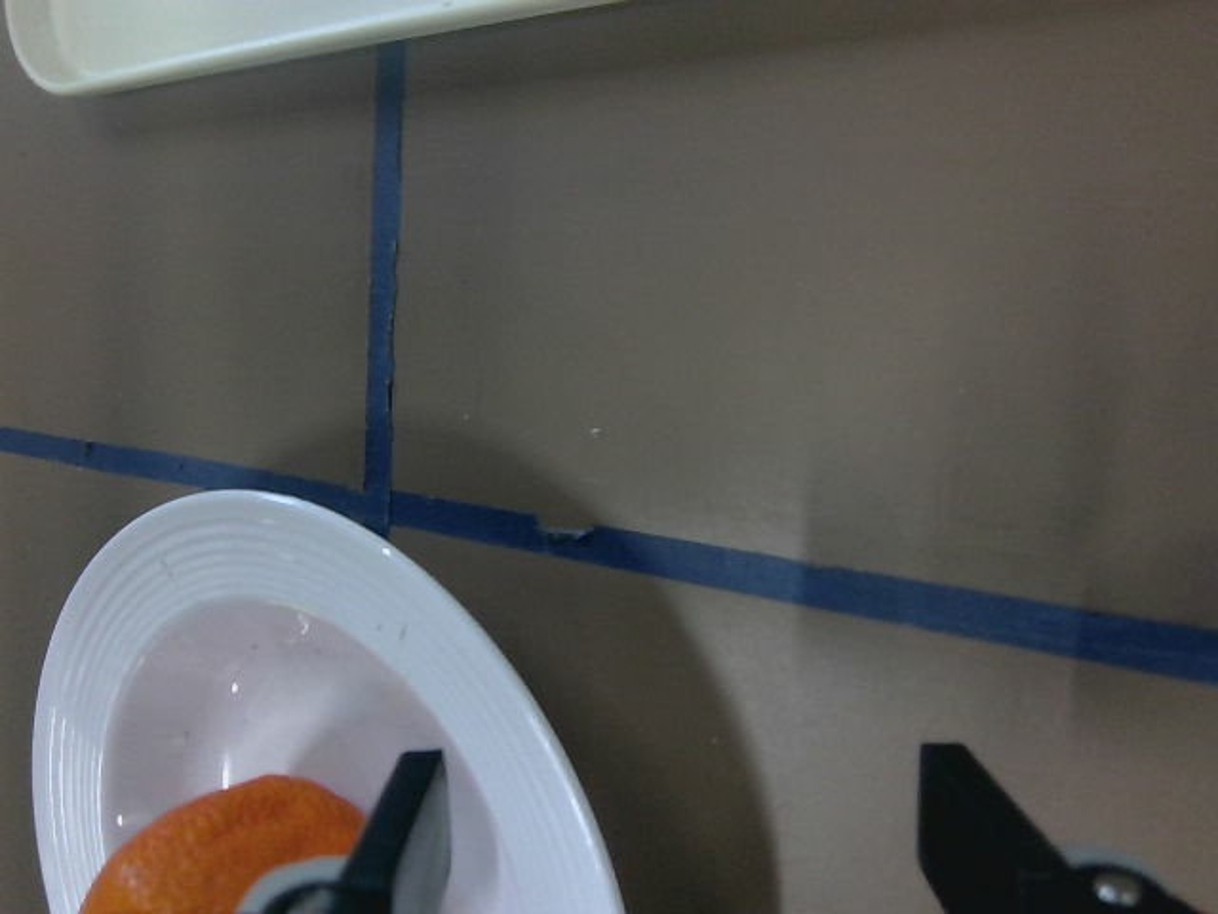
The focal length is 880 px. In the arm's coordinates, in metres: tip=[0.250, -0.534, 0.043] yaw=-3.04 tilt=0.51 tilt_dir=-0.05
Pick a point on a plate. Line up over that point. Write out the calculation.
Plate: pixel (248, 636)
Where the gripper would land: (759, 715)
Error right in the image: about -0.144 m
Error up in the image: about 0.009 m
Image right, in the arm's axes = (cos(yaw), sin(yaw)) = (cos(-3.04), sin(-3.04)) = (-0.995, -0.101)
Image up, in the arm's axes = (-sin(yaw), cos(yaw)) = (0.101, -0.995)
Move = error right * image right + error up * image up = -0.144 * (-0.995, -0.101) + 0.009 * (0.101, -0.995) = (0.144, 0.006) m
New position = tip + move = (0.250, -0.534) + (0.144, 0.006) = (0.394, -0.528) m
Distance to move = sqrt(0.144^2 + 0.006^2) = 0.144 m
Lined up to begin with (within 0.02 m)? 0.144 >= 0.02, so no
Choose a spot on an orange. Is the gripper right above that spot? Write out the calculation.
Orange: pixel (196, 861)
Where the gripper would land: (759, 715)
Error right in the image: about -0.123 m
Error up in the image: about -0.038 m
Image right, in the arm's axes = (cos(yaw), sin(yaw)) = (cos(-3.04), sin(-3.04)) = (-0.995, -0.101)
Image up, in the arm's axes = (-sin(yaw), cos(yaw)) = (0.101, -0.995)
Move = error right * image right + error up * image up = -0.123 * (-0.995, -0.101) + (-0.038) * (0.101, -0.995) = (0.119, 0.050) m
New position = tip + move = (0.250, -0.534) + (0.119, 0.050) = (0.369, -0.484) m
Distance to move = sqrt(0.119^2 + 0.050^2) = 0.129 m
Lined up (within 0.02 m)? 0.129 >= 0.02, so no
